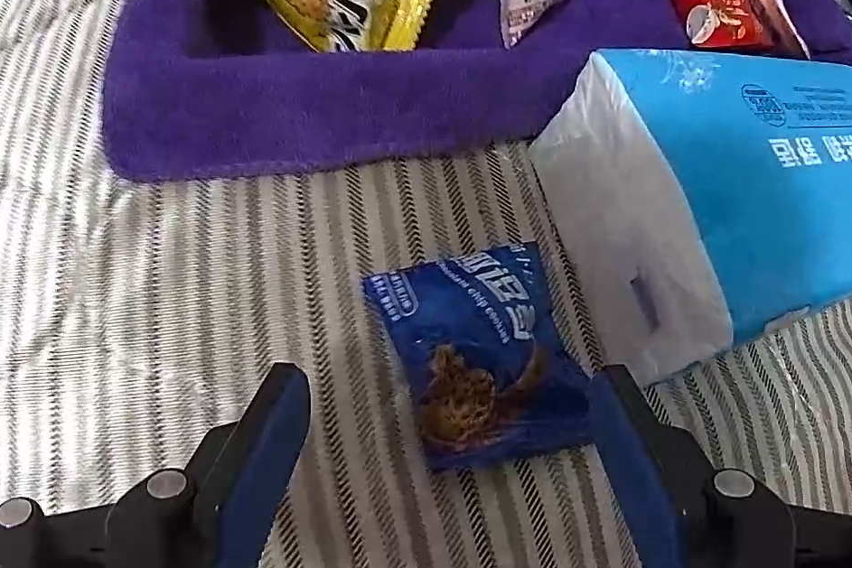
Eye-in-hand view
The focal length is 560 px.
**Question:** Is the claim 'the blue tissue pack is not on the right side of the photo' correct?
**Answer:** no

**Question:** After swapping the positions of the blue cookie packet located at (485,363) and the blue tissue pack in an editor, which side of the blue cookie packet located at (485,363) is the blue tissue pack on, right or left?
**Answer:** left

